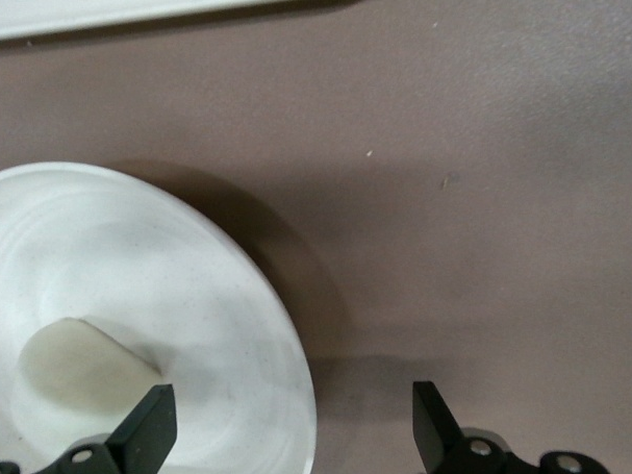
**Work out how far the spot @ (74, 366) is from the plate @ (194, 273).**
3 inches

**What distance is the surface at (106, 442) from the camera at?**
4 inches

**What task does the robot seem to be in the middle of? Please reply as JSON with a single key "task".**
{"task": "picking up or placing an object on a round dish"}

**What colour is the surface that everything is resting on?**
The surface is a brownish taupe colour.

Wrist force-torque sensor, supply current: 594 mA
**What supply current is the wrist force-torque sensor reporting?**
It is reporting a supply current of 594 mA.

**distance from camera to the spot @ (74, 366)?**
8 inches

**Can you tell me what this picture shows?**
A gripper's two black fingers reach in over a brownish surface, with a round white dish holding a pale, rounded object on the left and the edge of something white at the top.

